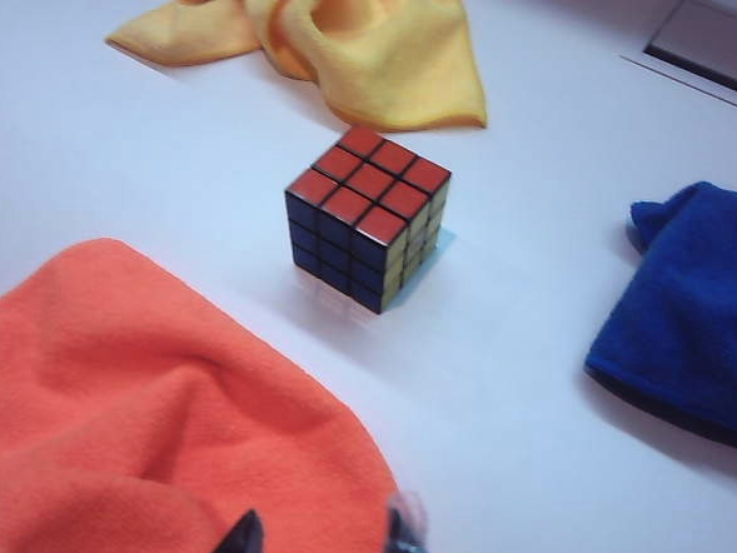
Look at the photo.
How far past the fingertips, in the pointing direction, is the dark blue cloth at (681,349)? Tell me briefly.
That'd be 0.139 meters.
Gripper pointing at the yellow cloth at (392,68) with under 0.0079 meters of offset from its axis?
no
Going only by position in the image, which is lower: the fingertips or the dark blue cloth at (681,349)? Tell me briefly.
The fingertips are lower in the image.
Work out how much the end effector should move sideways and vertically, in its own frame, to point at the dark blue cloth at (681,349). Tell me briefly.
It's 0.136 meters right and 0.066 meters down.
